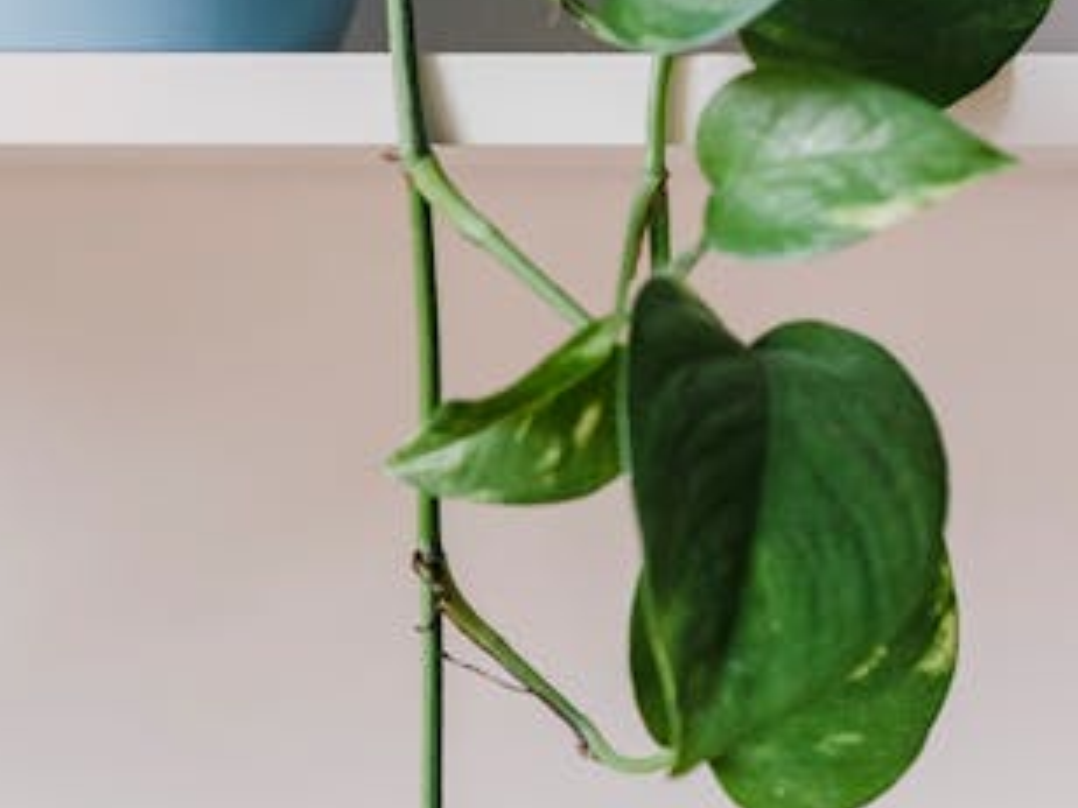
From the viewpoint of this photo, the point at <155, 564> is 46.1 in away.
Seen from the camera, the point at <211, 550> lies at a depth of 46.1 in.
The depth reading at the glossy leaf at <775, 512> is 35.3 in.
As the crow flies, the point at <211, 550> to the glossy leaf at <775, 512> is 11.4 in.
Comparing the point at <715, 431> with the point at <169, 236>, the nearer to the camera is the point at <715, 431>.
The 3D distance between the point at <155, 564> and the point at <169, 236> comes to 2.9 in.
